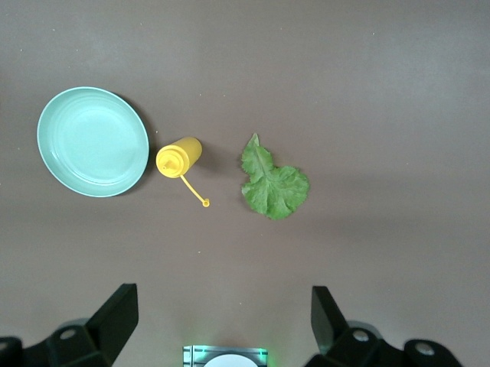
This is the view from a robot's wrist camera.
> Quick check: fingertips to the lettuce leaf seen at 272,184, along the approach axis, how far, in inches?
15.9 inches
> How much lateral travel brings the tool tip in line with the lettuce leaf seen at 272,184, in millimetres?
right: 64 millimetres
